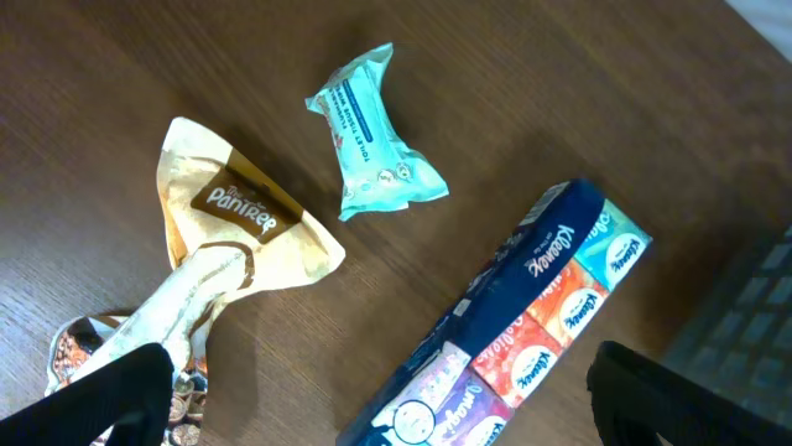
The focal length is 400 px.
Should you shift left or right to be lined up with the beige snack bag seen at (x=251, y=247)? Reply in plain English.
Left.
Relative to the hand, does the long tissue multipack seen at (x=483, y=359) fall on the left or right? Reply in plain English.
Going by the photo, right.
I want to know the distance between the gripper fingertips and the small teal wipes packet seen at (x=389, y=174). Reply in plain English.
The fingertips are 199mm from the small teal wipes packet seen at (x=389, y=174).
What's the approach distance from the fingertips to the long tissue multipack seen at (x=483, y=359)? Reply in plain English.
131mm forward.
Range to the beige snack bag seen at (x=251, y=247)? Reply in plain English.
Around 271mm.
